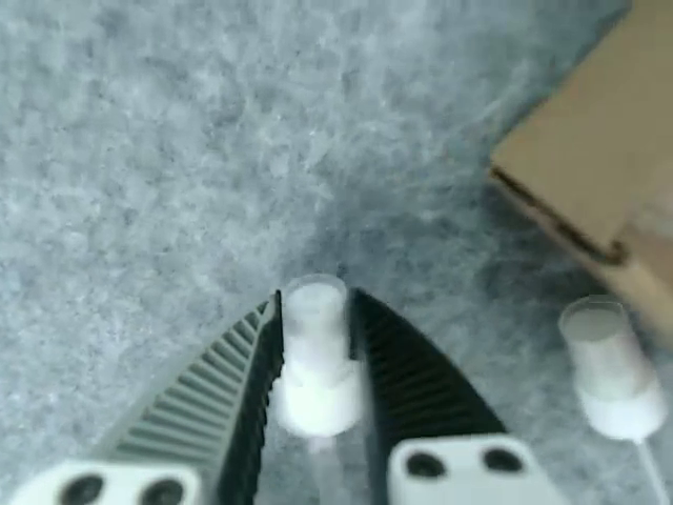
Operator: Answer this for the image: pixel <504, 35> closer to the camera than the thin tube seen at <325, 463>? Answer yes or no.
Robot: yes
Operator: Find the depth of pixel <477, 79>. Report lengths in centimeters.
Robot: 11.7 cm
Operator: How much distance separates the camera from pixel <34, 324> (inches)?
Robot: 6.1 in
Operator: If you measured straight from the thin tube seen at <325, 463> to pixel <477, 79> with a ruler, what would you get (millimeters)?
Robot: 136 mm
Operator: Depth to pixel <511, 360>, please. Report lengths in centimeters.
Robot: 15.4 cm
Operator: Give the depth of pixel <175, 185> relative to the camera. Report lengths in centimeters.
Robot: 13.2 cm
